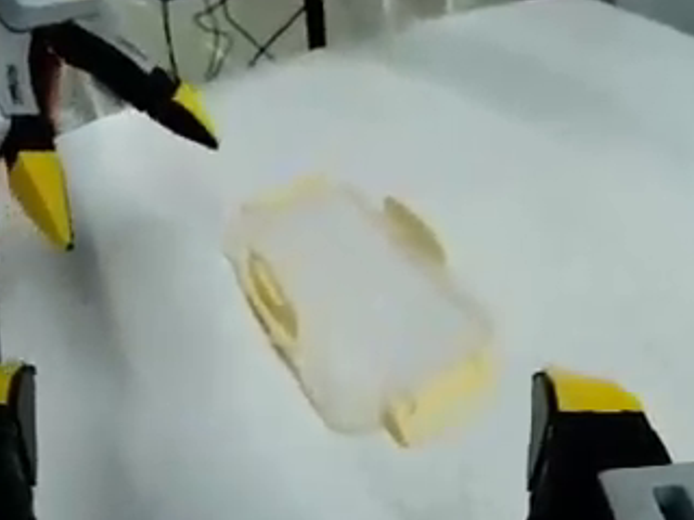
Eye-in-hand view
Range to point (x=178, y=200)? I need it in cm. 34.7 centimeters, roughly.
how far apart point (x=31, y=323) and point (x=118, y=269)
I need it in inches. 2.9 inches
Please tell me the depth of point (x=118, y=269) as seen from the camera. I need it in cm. Close to 29.1 centimeters.
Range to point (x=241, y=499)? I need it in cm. It's about 18.8 centimeters away.
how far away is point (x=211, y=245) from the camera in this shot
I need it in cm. It's roughly 31.0 centimeters from the lens.
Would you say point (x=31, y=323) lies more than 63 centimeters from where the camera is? No
